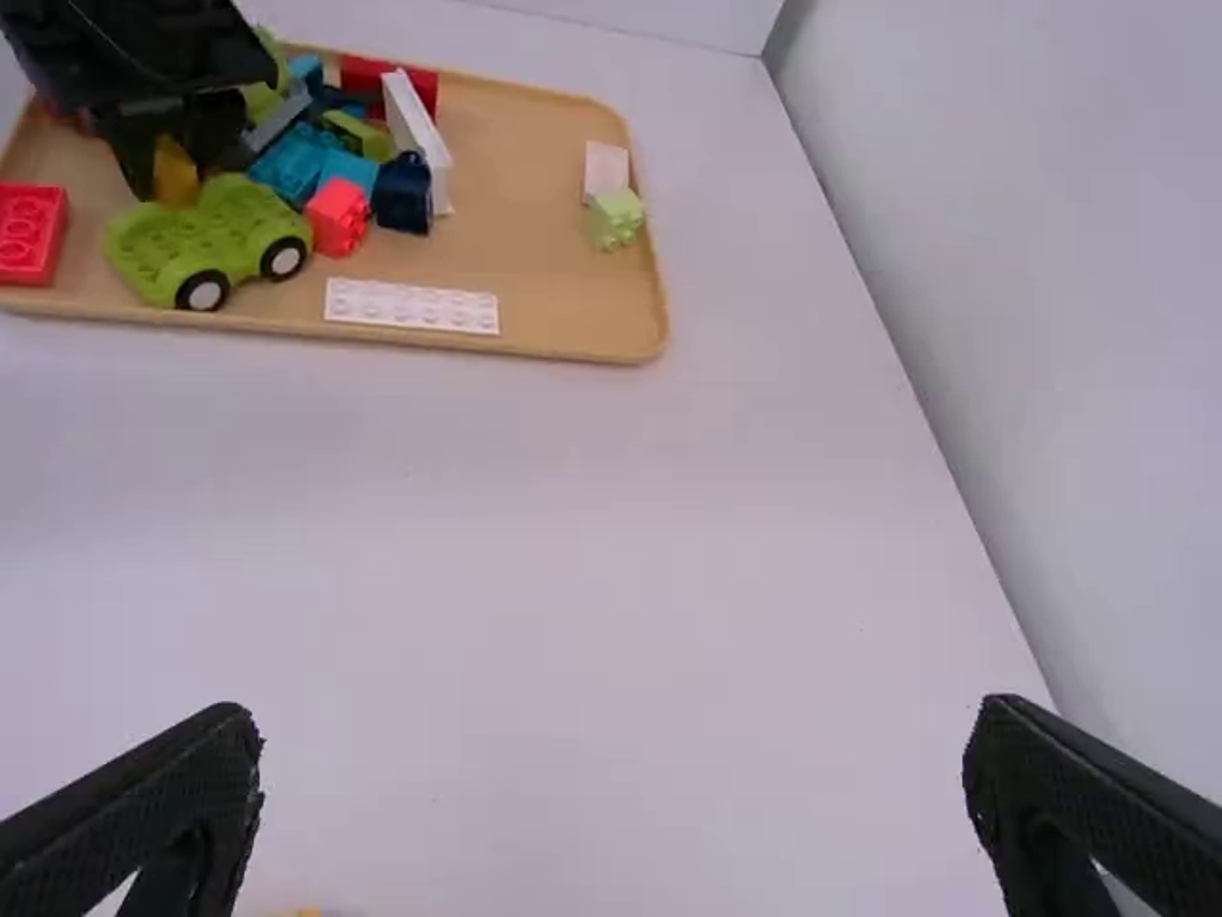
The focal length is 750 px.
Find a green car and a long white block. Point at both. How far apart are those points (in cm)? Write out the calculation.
Green car: at (207, 237), depth ≈ 39.4 cm
Long white block: at (411, 308), depth ≈ 42.5 cm
Gap across the image ≈ 10.6 cm
Depth gap = 42.5 - 39.4 = 3.1 cm
Straight-line distance = √(gap across the image² + depth gap²) = √(10.6² + 3.1²) = 11.0 cm
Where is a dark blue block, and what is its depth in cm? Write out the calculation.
Position in the image: (403, 191)
Edge pixels: (401, 151), (401, 232)
Size in pixels = 232 - 151 = 81 px
True size ≈ 4.7 cm
Distance = focal length × true size / size in pixels = 750 × 4.7 / 81 = 43.5 cm
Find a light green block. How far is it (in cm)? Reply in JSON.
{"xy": [615, 218], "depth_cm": 49.3}
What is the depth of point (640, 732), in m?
0.343
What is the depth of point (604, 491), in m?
0.409
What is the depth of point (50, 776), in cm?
27.4
